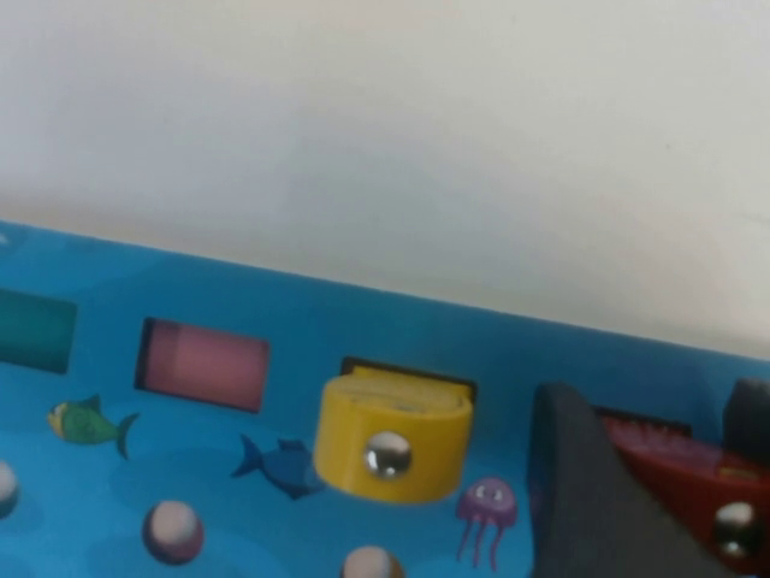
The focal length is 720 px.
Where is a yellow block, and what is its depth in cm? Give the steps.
Position in the image: (362, 406)
Edge pixels: (317, 427), (465, 451)
Span in the image = √((465 − 317)² + (451 − 427)²) = 150 px
Physical span ≈ 2.1 cm
Depth = focal length × physical span ÷ span in the image = 720 × 2.1 ÷ 150 = 10.1 cm
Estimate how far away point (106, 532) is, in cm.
13.0
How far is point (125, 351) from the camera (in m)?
0.13
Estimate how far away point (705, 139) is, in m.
0.13
